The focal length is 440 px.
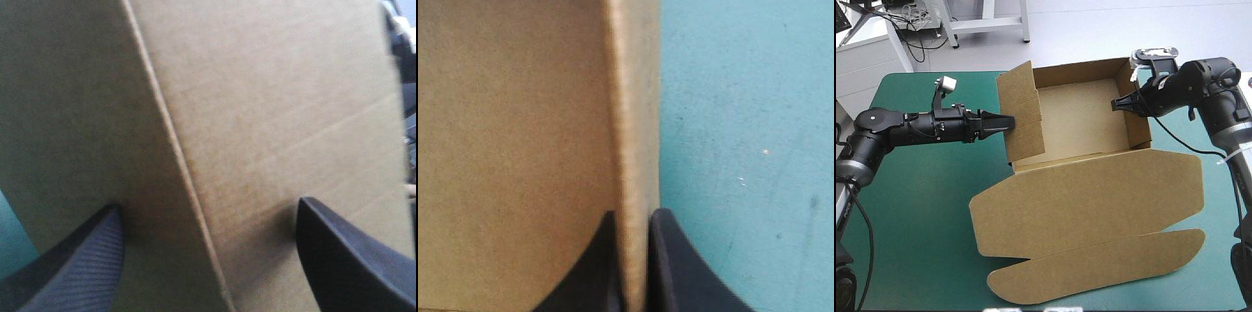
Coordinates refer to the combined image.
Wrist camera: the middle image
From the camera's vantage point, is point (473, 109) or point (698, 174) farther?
point (698, 174)

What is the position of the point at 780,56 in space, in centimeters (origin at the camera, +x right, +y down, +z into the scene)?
(12.7, -8.2, 36.0)

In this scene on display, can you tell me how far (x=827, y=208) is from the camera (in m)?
0.34

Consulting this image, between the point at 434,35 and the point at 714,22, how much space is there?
25.2 cm

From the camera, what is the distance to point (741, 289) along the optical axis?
34.0cm

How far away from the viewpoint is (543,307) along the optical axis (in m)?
0.08

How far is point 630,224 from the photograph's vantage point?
9.5cm

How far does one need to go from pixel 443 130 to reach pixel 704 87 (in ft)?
0.75

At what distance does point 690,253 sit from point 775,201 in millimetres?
270

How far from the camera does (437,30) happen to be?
0.18 meters

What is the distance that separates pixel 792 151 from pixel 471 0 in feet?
0.87

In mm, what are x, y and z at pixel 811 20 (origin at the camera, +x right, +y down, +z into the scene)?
(154, -112, 360)

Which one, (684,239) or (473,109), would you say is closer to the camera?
(684,239)

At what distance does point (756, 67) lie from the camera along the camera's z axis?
36.1 centimetres

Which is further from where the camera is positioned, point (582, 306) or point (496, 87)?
point (496, 87)

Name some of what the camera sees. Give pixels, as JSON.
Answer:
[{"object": "cover", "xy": [636, 94]}]

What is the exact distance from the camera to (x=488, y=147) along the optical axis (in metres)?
0.19

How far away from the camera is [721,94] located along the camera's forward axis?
362 millimetres
